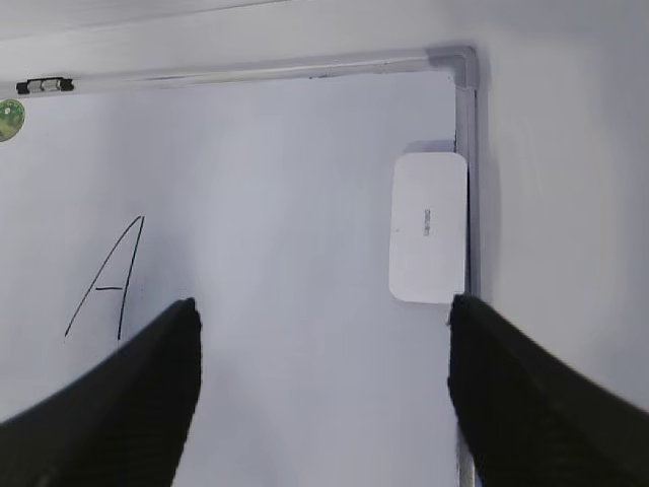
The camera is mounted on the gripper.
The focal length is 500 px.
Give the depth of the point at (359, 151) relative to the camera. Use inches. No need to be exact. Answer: 19in
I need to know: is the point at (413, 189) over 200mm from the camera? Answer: Yes
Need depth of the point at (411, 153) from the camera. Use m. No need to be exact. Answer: 0.44m
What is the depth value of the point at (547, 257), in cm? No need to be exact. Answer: 42cm
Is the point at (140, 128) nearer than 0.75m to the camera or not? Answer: Yes
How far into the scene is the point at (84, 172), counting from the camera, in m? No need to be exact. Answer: 0.55m
